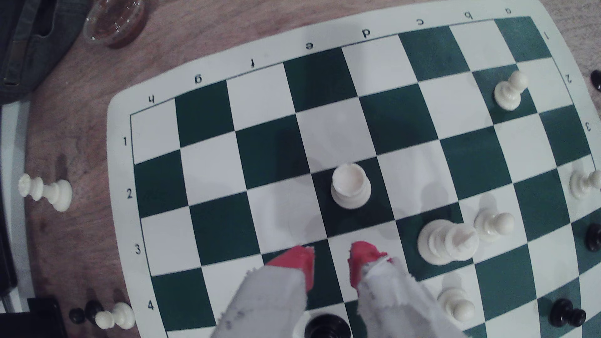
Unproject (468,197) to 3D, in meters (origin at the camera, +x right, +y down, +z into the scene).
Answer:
(0.085, 0.011, 0.200)

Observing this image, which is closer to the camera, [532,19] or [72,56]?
[532,19]

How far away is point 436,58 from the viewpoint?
0.219 meters

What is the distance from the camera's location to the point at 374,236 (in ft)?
0.664

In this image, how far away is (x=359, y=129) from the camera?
8.48 inches

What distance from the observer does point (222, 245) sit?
211mm

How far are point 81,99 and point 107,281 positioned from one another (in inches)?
5.68

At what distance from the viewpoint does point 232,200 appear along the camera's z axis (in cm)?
21.5

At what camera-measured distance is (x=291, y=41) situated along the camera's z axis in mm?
233

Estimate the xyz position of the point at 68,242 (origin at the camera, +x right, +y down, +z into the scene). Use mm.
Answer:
(-184, 49, 226)

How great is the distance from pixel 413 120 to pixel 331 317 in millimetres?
119

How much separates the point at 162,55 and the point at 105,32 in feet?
0.182

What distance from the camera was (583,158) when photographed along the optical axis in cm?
19.4

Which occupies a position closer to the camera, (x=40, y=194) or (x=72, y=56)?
(x=40, y=194)

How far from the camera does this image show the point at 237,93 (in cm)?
22.9

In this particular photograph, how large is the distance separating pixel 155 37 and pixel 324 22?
0.128 m

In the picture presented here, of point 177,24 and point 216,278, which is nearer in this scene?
point 216,278

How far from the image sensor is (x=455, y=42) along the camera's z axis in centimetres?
22.0

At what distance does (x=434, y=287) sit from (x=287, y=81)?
0.147 meters

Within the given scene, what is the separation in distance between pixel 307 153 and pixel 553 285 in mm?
173

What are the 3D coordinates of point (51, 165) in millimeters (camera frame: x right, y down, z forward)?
(-214, -9, 240)
